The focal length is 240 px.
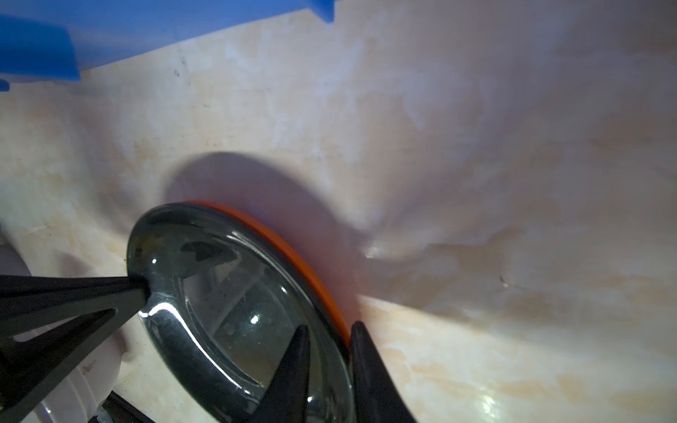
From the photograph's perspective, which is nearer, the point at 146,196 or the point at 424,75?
the point at 424,75

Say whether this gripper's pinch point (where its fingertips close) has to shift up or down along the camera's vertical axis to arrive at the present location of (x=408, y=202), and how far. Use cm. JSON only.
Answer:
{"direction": "up", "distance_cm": 5.0}

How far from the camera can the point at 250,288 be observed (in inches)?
5.11

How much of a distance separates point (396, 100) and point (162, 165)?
13.7 centimetres

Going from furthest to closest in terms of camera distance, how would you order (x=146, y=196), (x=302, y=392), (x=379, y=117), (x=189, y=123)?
(x=146, y=196) > (x=189, y=123) > (x=379, y=117) > (x=302, y=392)

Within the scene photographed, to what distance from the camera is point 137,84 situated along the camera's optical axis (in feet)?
0.425

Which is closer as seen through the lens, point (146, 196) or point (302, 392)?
point (302, 392)

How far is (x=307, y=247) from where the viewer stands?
11.5 cm

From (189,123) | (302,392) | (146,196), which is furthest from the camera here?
(146,196)

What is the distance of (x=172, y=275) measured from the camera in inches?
5.92

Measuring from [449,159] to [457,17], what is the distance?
0.038 m

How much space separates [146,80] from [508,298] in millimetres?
191

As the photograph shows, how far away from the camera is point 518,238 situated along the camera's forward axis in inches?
3.08

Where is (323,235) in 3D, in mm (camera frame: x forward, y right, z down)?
(110, -3, 14)

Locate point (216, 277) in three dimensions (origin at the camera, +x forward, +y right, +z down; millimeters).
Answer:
(140, -67, 42)

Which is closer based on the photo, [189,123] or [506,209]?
[506,209]

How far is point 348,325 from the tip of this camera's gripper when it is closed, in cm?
2.9

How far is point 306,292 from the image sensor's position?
0.306 ft

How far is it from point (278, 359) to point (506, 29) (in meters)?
0.168

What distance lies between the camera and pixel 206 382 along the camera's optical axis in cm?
16.5

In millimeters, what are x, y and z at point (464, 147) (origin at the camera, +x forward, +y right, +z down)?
(77, 44, -16)

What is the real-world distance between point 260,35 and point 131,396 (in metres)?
0.440

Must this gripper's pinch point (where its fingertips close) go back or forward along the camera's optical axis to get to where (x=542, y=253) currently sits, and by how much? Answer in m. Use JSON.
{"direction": "back", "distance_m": 0.018}

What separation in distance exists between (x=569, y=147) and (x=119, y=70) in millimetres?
204

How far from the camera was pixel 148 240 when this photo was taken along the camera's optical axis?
0.454 ft

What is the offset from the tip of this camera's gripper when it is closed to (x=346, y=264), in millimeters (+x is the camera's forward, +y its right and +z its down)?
(15, 9, -24)

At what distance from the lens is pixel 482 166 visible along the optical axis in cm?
7.6
